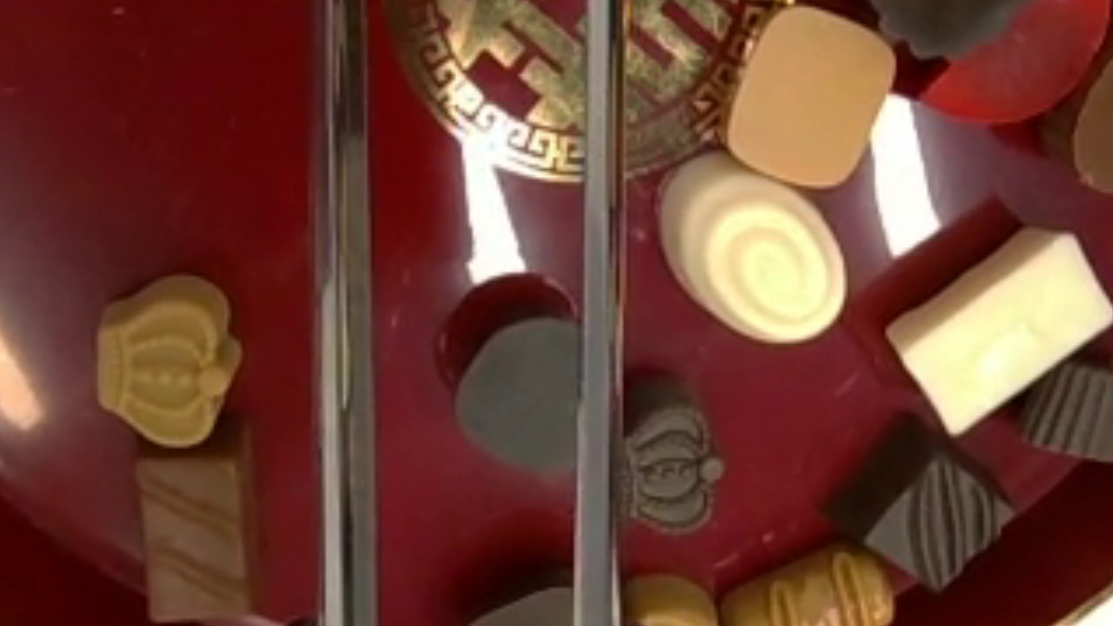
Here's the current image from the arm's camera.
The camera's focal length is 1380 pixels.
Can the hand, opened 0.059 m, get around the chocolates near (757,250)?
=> Yes
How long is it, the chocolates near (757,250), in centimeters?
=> It's 3.7 cm long.
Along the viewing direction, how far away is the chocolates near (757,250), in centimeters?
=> Depth: 23.6 cm.
